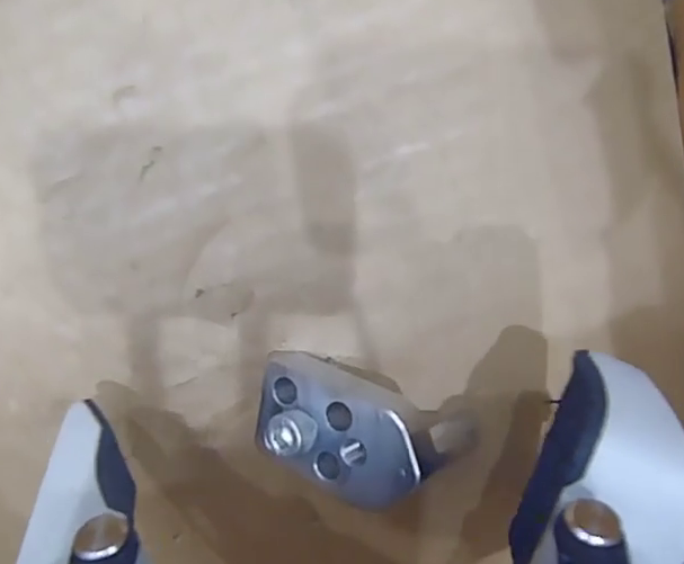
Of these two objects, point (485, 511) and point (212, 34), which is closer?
point (212, 34)

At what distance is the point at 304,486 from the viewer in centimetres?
13.5

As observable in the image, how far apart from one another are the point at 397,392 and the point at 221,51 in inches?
3.22

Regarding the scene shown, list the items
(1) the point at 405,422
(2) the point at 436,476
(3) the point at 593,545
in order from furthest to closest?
(2) the point at 436,476 → (1) the point at 405,422 → (3) the point at 593,545

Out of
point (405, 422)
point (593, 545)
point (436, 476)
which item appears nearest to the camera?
point (593, 545)

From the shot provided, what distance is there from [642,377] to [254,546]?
0.108 meters

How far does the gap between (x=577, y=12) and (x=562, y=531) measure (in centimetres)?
9.8

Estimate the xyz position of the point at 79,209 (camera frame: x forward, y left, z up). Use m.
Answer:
(0.121, 0.058, 0.015)

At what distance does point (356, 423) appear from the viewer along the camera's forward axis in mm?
114

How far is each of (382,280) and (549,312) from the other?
0.131 ft

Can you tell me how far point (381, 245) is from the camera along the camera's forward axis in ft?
0.402

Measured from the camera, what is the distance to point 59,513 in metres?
0.086

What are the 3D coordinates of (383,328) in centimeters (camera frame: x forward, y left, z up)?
(12.6, -0.8, -1.1)

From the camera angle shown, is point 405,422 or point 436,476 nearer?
point 405,422

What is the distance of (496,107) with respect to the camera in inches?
4.59

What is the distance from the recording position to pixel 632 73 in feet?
0.376

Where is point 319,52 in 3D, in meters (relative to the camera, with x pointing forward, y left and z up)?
(0.115, 0.005, 0.045)

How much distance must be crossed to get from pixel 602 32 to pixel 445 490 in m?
0.110

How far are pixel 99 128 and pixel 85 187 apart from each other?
13 mm

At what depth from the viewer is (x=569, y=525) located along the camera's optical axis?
7.4 centimetres

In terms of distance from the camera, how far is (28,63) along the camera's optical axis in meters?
0.115

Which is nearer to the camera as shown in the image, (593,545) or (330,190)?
(593,545)

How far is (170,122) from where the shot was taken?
117 mm
